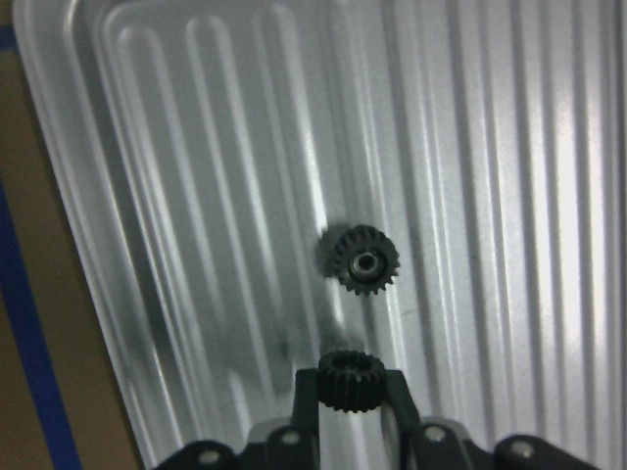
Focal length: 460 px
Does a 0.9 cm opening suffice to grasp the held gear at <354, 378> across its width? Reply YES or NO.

NO

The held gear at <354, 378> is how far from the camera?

139 mm

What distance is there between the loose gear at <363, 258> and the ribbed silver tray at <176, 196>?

65 mm

